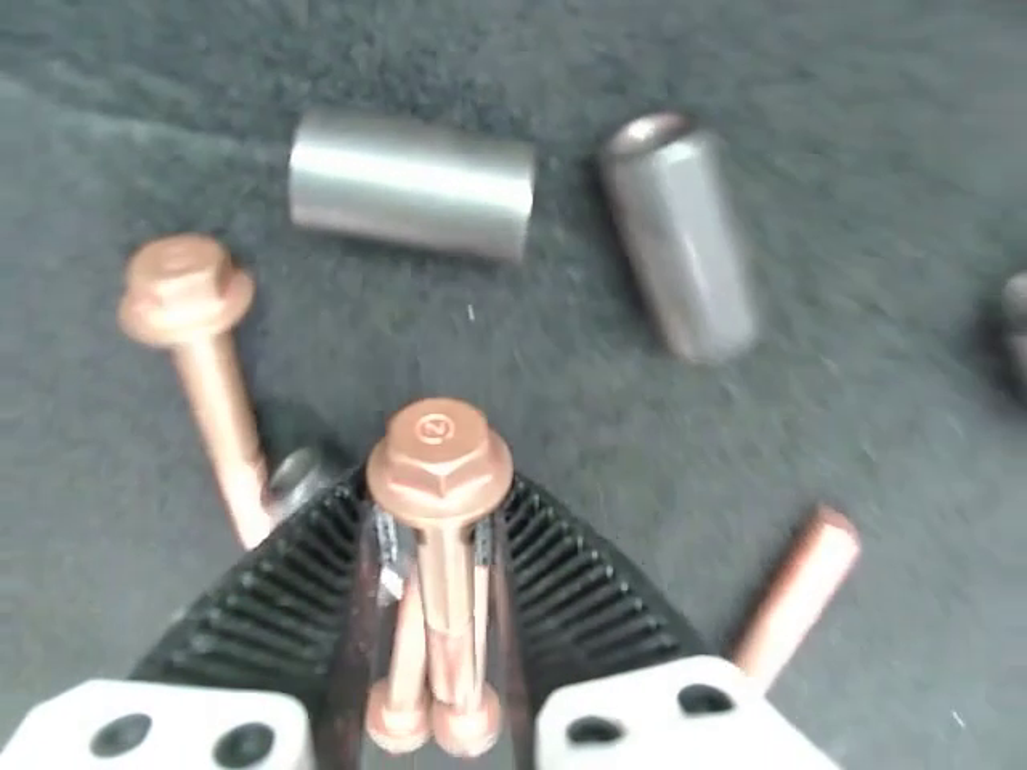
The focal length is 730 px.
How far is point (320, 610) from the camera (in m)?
0.091
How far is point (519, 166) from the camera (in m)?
0.109
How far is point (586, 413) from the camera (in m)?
0.148
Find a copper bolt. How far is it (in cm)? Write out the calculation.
Pixel: (819, 565)
Edges: (772, 583), (821, 614)
Size in the image = sqrt((821 - 772)**2 + (614 - 583)**2) = 58 px
Physical size ~ 1.4 cm
Distance = focal length * physical size / size in the image = 730 * 1.4 / 58 = 17.6 cm
